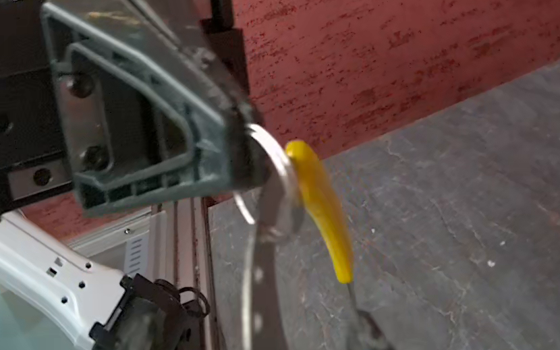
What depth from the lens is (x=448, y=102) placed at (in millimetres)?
794

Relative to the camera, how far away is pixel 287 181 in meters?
0.092

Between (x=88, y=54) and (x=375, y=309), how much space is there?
480 mm

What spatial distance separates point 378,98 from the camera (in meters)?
0.754

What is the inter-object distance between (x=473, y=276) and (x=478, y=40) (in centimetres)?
37.9

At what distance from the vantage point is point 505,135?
650 mm

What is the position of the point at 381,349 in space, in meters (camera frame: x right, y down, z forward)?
(0.017, 0.027, 0.088)

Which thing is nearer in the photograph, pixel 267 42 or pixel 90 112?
pixel 90 112

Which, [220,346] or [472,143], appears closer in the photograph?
[220,346]

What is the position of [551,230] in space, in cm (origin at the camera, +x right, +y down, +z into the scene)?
(29.4, 5.0, 53.9)

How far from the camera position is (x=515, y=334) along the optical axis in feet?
1.579

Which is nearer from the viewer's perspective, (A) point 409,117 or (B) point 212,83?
(B) point 212,83

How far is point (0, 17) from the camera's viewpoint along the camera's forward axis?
0.118 meters

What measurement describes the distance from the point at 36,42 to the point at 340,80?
0.625 meters

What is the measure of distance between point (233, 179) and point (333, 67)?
63.9 centimetres

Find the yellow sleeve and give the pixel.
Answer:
[318,201]

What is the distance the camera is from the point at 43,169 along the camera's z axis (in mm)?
151

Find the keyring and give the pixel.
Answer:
[272,181]

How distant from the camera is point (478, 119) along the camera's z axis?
687mm
